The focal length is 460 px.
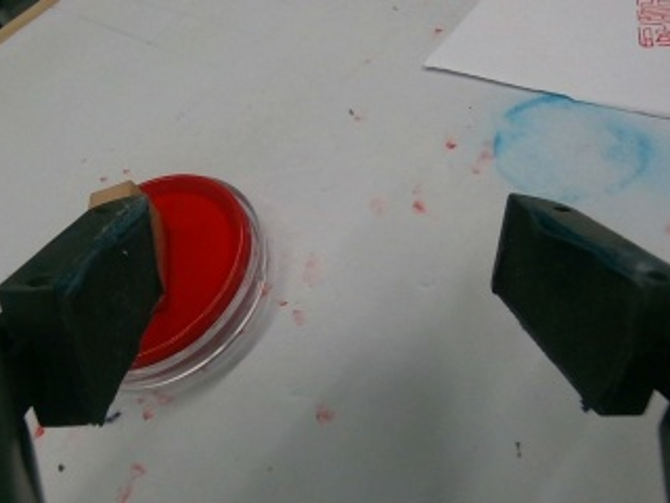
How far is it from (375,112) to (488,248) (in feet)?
0.26

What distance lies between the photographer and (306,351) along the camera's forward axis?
13.7 cm

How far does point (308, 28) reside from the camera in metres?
0.23

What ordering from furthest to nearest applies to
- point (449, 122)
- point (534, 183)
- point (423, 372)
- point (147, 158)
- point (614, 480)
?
point (147, 158) → point (449, 122) → point (534, 183) → point (423, 372) → point (614, 480)

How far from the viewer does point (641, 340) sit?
7.3 cm

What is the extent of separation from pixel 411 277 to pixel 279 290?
0.04 m

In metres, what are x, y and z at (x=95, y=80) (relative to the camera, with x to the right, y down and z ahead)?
(-0.144, -0.102, 0.262)

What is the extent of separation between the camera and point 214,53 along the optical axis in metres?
0.24

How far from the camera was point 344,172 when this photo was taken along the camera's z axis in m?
0.17

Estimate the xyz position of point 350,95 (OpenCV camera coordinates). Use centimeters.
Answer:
(0.6, -6.7, 19.7)

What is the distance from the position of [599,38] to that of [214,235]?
6.44 inches

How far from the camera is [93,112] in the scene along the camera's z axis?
242mm

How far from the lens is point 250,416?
12.9 centimetres

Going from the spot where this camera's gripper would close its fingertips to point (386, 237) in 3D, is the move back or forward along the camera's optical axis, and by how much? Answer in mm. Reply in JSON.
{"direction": "forward", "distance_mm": 45}

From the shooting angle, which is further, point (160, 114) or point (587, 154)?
point (160, 114)

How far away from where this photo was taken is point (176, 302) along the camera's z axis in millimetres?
140

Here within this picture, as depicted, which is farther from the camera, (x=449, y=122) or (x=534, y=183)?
(x=449, y=122)

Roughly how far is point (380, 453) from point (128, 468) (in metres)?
0.07

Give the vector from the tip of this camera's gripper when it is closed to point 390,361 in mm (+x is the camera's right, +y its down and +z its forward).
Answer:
(18, 35, 21)

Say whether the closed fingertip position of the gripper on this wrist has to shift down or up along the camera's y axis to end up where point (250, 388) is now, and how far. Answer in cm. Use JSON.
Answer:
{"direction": "down", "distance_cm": 4.5}

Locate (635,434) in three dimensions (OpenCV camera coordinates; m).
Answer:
(0.068, 0.042, 0.108)

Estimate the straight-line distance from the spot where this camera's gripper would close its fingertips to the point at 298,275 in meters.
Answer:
0.05

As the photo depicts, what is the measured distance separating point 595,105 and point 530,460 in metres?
0.12

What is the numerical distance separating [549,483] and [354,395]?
0.05m

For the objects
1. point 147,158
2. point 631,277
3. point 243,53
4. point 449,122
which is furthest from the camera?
point 243,53

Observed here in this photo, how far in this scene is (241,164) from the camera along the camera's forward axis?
0.620 ft

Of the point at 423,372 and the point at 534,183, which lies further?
the point at 534,183
